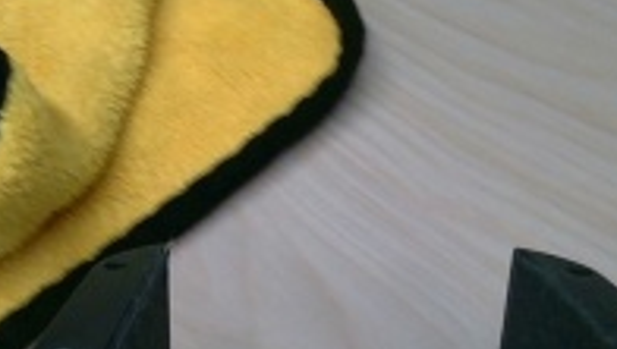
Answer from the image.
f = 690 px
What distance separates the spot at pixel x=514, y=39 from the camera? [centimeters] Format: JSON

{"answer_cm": 22}

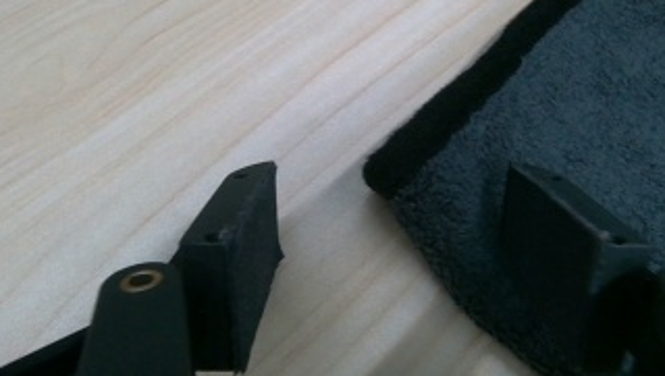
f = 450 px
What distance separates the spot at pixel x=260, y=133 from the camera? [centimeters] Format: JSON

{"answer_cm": 12}

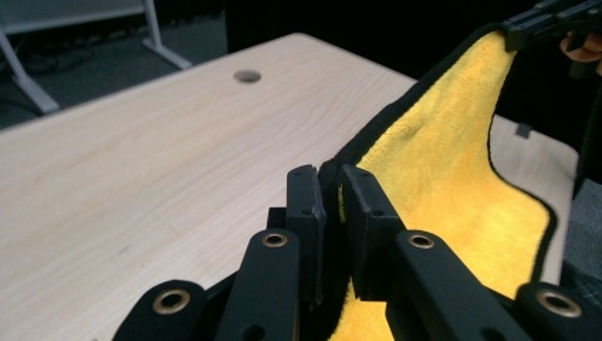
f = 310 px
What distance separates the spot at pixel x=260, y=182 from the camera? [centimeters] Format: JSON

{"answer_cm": 37}

